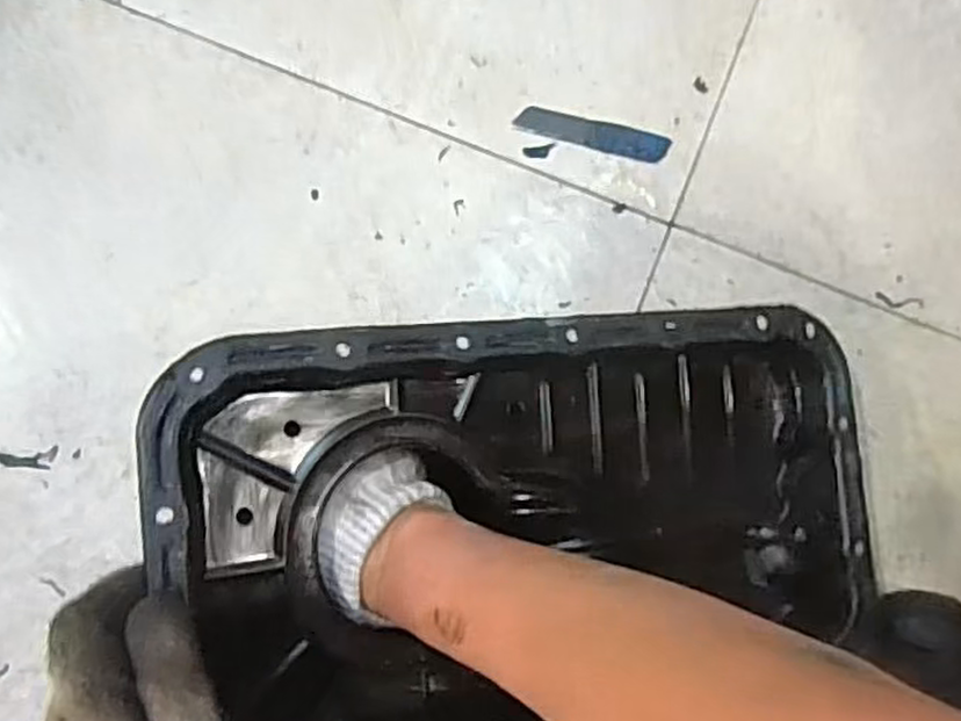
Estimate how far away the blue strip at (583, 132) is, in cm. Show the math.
Edges: (514, 122), (668, 154)
True span ~ 10.3 cm
Span in the image = sqrt((668 - 514)**2 + (154 - 122)**2) = 157 px
Focal length ~ 840 px
Distance = focal length * true span / span in the image = 840 * 10.3 / 157 = 55.1 cm
